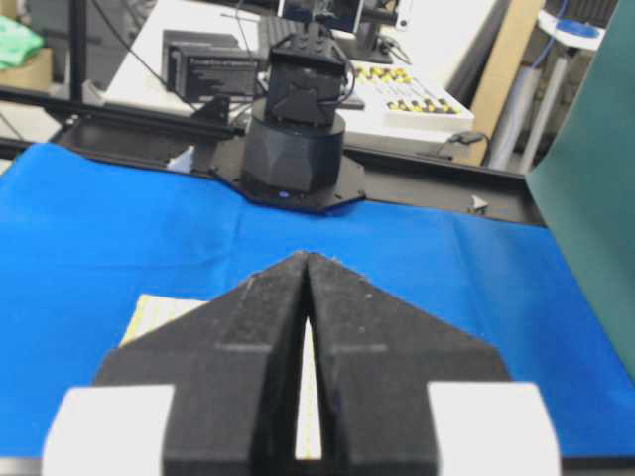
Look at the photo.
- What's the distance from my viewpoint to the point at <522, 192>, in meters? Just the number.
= 0.933
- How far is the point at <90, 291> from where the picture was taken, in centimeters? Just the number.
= 58.2
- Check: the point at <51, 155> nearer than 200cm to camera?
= yes
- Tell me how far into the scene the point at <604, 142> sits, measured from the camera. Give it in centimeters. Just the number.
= 64.6
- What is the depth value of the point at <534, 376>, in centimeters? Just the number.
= 57.2
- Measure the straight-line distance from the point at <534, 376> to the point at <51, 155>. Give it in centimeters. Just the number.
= 61.3
